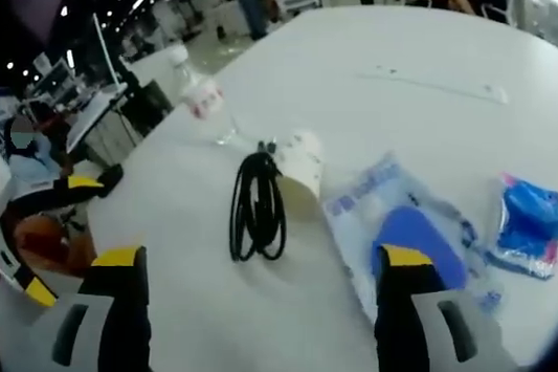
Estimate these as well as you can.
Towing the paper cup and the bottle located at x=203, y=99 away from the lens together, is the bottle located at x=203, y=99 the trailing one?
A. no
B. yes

A. no

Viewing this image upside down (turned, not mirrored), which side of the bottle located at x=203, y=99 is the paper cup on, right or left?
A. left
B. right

A. left

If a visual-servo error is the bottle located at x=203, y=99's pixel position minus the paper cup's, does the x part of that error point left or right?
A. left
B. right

A. left

